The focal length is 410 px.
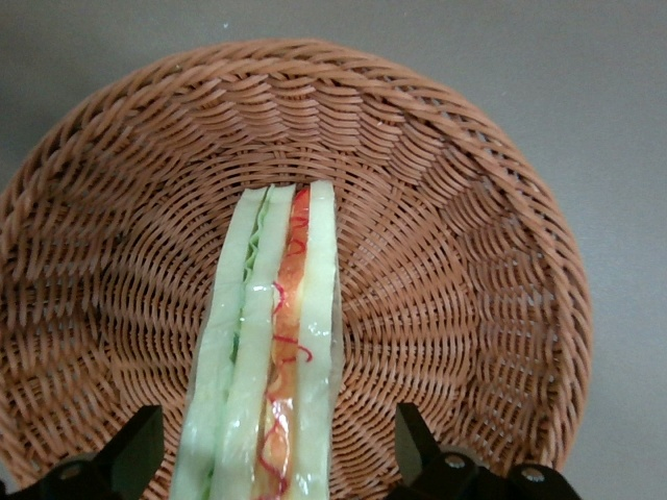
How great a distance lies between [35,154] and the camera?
0.173m

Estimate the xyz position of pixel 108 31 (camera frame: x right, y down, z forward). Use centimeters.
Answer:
(-12.4, -12.2, 21.8)

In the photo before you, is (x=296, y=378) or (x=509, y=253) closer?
(x=296, y=378)

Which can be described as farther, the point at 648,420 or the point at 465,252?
the point at 648,420

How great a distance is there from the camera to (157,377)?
23.5 centimetres

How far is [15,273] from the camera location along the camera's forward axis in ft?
0.621

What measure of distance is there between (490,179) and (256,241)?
4.17 inches

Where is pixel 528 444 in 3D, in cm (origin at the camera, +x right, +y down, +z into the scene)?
(9.6, 9.5, 20.1)

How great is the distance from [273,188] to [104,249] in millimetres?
103

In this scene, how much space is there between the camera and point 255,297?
0.516 ft

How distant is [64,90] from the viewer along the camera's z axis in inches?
8.79

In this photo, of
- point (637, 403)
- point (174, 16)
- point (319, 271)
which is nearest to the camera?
point (319, 271)

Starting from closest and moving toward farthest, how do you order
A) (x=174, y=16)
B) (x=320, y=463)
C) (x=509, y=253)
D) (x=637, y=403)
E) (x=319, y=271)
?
(x=320, y=463) < (x=319, y=271) < (x=509, y=253) < (x=174, y=16) < (x=637, y=403)

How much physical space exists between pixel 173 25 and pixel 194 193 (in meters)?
0.092

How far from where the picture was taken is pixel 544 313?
192mm

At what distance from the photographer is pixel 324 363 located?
0.147 metres

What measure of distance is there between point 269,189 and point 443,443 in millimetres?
178

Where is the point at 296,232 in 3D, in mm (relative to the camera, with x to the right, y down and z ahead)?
(-17, -10, 177)

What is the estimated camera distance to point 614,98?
223 mm

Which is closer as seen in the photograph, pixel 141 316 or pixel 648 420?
pixel 141 316

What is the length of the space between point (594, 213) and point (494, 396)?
0.396 feet

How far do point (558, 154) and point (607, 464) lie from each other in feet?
0.660

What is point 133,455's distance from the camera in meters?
0.120
